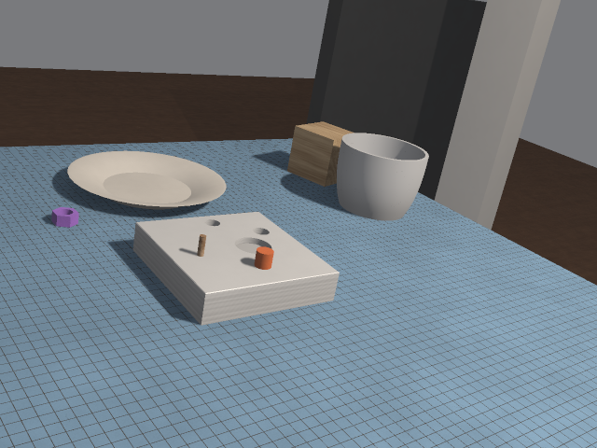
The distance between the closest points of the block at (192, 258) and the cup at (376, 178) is 5.4 inches.
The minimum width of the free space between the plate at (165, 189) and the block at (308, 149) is 4.8 inches.
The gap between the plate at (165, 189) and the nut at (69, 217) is 1.2 inches.
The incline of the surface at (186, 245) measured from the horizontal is 0°.
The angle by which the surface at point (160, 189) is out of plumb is 90°.
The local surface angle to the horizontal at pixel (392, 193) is 83°.
